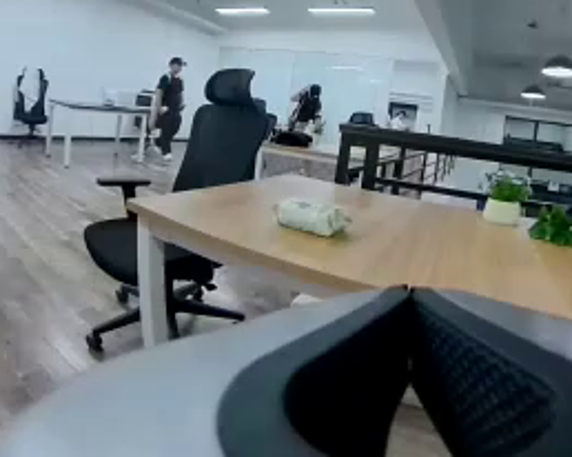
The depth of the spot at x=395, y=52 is four hundred eighty-five centimetres.
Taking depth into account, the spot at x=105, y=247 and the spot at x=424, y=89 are five hundred fifteen centimetres apart.
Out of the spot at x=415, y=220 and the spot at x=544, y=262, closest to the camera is the spot at x=544, y=262.
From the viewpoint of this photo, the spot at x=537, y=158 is one hundred eight centimetres away.
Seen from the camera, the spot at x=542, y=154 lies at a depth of one hundred seven centimetres.
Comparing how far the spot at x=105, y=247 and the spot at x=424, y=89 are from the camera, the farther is the spot at x=424, y=89.
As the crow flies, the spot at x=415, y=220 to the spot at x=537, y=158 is sixty-five centimetres.
